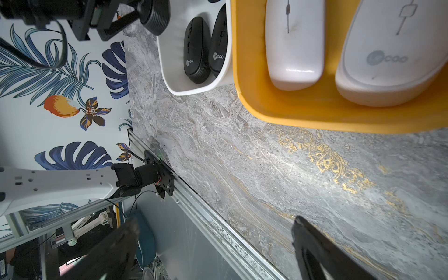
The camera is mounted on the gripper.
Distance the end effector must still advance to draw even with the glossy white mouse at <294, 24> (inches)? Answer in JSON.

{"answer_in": 4.4}

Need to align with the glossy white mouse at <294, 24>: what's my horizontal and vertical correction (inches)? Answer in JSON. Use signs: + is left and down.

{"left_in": -2.8, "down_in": -4.3}

